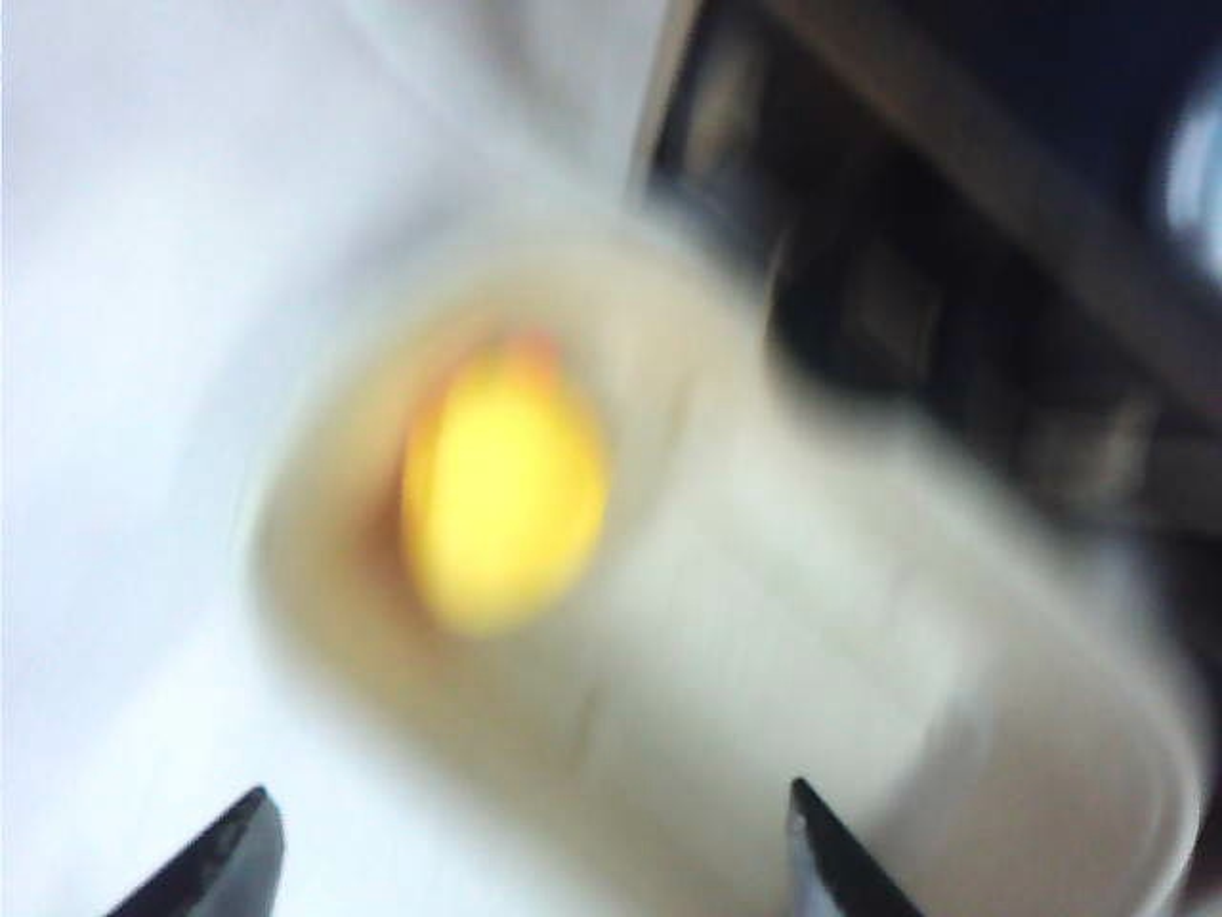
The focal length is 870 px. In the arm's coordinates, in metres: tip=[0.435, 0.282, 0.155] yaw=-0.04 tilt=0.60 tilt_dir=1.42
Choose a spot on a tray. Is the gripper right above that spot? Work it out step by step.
Tray: at (919, 765)
Where the gripper would land: (556, 629)
Offset right in the image ~ 0.089 m
Offset up in the image ~ -0.031 m
Image right, in the arm's axes = (cos(yaw), sin(yaw)) = (cos(-0.04), sin(-0.04)) = (0.999, -0.040)
Image up, in the arm's axes = (-sin(yaw), cos(yaw)) = (0.040, 0.999)
Move = offset right * image right + offset up * image up = 0.089 * (0.999, -0.040) + (-0.031) * (0.040, 0.999) = (0.088, -0.035) m
Goal = tip + move = (0.435, 0.282) + (0.088, -0.035) = (0.523, 0.247) m
Distance to move = sqrt(0.088**2 + (-0.035)**2) = 0.095 m
Lined up (within 0.02 m)? 0.095 >= 0.02, so no
